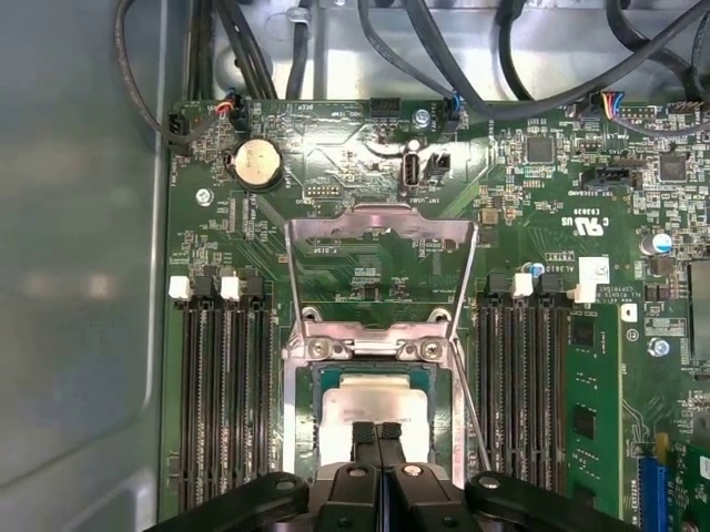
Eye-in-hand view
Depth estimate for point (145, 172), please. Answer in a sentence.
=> The camera sees point (145, 172) at a depth of 178 millimetres.
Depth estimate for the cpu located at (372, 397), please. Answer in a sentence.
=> The camera sees the cpu located at (372, 397) at a depth of 177 millimetres.
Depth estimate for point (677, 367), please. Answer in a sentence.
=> The camera sees point (677, 367) at a depth of 184 millimetres.
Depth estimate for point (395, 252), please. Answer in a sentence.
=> The camera sees point (395, 252) at a depth of 189 millimetres.
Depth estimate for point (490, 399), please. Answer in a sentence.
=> The camera sees point (490, 399) at a depth of 183 millimetres.
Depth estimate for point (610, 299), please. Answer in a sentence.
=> The camera sees point (610, 299) at a depth of 187 millimetres.
